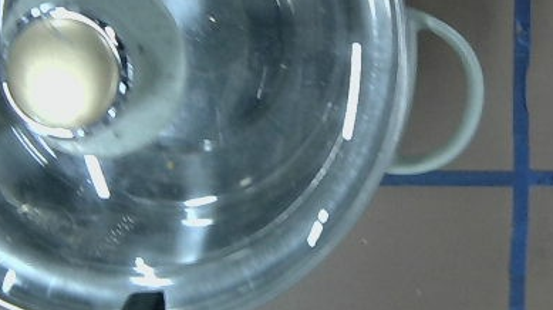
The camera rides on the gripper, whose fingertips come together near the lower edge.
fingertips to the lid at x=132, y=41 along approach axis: 0.078 m
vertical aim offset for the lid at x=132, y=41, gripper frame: Up: 0.060 m
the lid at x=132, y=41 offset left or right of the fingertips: Left: 0.076 m
